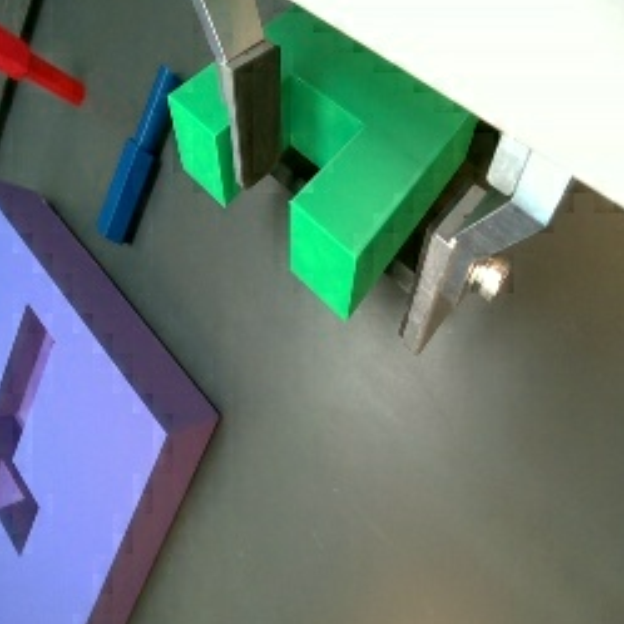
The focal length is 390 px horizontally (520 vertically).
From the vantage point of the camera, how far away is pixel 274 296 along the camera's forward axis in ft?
0.823

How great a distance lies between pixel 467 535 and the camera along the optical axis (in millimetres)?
206

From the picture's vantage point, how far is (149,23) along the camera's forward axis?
0.970 ft

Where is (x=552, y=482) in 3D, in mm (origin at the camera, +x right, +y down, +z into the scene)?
(118, 63, 192)

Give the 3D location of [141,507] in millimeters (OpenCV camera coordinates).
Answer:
(-100, 86, 226)

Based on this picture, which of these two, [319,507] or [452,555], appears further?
[319,507]

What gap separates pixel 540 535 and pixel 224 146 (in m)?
0.204

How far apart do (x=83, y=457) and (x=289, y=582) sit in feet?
0.459

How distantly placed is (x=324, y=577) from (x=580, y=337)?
171 millimetres

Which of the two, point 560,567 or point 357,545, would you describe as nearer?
point 560,567

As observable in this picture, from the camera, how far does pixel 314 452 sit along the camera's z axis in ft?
0.783

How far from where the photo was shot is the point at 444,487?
21.1cm

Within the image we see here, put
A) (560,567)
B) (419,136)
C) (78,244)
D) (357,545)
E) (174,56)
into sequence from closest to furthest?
(419,136)
(560,567)
(357,545)
(174,56)
(78,244)

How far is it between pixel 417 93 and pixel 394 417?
12.6cm

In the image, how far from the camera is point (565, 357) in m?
0.191

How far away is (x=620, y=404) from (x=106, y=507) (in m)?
0.275

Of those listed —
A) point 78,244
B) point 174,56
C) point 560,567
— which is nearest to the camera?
point 560,567

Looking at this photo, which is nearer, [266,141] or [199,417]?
[266,141]

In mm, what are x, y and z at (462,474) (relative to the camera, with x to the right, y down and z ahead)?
(80, 65, 207)

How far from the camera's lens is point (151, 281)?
0.948 ft

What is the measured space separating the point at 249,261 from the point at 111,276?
12.5cm

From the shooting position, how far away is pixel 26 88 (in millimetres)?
349

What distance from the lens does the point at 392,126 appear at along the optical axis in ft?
0.542
